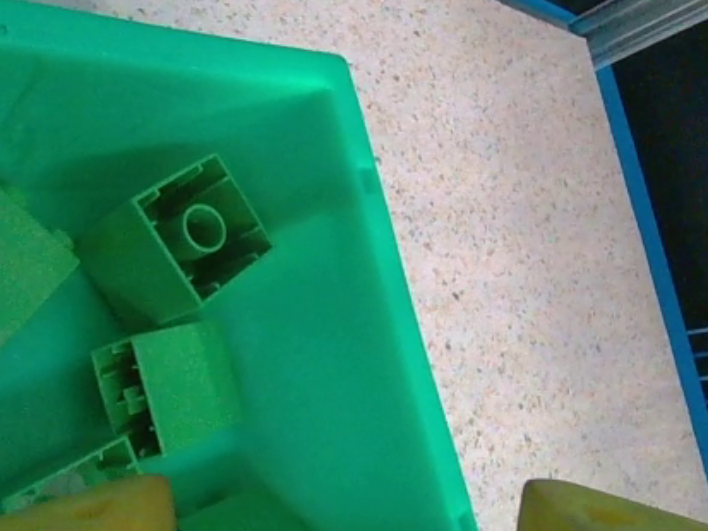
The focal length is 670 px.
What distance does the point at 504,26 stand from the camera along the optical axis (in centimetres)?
42.8

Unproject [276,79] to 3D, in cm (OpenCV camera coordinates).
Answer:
(-1.8, -4.4, 15.7)

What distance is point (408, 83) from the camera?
33.6cm

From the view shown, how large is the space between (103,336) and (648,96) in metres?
0.51

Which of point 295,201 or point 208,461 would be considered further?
point 208,461

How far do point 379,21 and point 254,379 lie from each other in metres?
0.21

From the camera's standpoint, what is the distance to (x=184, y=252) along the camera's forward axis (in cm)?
17.1

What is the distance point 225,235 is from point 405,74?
186 mm

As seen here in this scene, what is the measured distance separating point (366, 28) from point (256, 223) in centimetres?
17.8

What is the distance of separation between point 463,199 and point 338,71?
0.601 feet

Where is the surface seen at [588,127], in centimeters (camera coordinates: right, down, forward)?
(16.8, -9.9, 48.2)

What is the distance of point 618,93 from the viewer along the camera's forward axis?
0.56 meters

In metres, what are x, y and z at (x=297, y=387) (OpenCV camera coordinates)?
(-0.016, 0.034, 0.186)

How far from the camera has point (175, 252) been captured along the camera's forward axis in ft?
0.56

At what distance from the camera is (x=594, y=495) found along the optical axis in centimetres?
8.3

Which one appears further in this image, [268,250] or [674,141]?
[674,141]

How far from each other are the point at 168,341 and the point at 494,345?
19.1 cm

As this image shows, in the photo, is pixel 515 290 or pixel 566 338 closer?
pixel 515 290

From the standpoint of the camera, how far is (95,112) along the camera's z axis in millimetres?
145

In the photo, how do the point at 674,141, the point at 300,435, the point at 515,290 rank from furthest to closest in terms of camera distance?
1. the point at 674,141
2. the point at 515,290
3. the point at 300,435

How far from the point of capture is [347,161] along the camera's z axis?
169mm

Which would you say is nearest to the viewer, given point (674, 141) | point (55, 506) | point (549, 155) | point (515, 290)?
point (55, 506)

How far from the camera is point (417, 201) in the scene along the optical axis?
0.32 m
